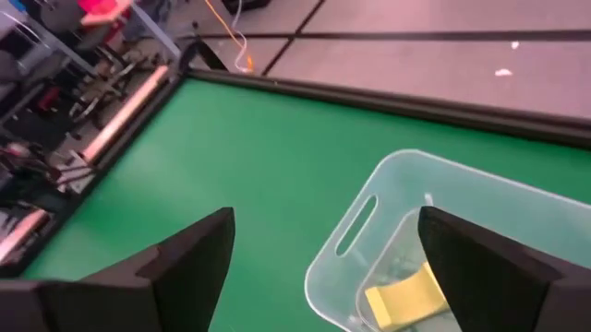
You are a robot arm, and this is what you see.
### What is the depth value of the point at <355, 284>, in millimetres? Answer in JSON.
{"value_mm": 265}

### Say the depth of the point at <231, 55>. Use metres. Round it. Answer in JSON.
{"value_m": 2.43}

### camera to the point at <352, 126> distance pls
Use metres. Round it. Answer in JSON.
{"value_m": 0.37}

